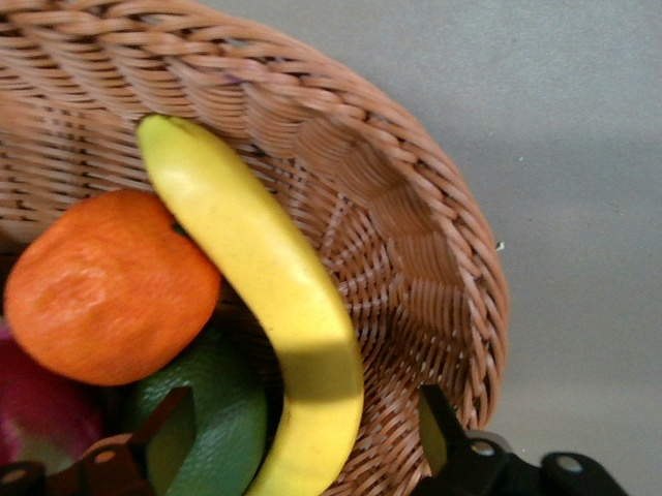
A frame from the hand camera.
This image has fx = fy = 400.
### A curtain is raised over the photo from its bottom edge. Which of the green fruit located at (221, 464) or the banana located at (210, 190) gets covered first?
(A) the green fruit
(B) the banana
A

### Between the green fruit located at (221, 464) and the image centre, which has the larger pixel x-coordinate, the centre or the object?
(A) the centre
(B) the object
A

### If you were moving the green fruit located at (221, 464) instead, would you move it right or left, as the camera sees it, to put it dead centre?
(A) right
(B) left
A

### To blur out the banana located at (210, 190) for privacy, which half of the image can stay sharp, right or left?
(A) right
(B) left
A

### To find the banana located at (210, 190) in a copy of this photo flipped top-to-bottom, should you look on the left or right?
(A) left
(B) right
A

